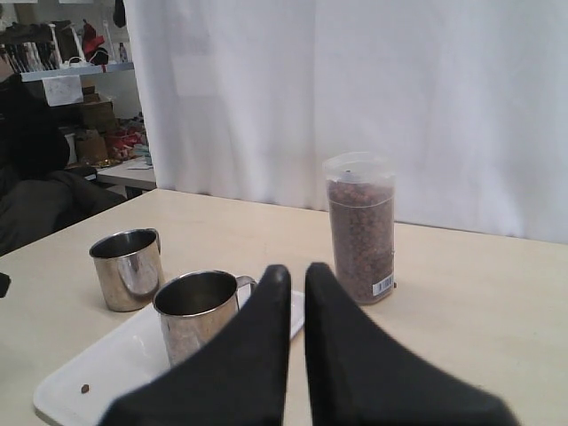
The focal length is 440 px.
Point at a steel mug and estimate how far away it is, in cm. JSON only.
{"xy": [125, 256], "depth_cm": 52.9}
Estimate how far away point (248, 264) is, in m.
0.64
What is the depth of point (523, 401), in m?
0.37
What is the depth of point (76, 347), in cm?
49.7
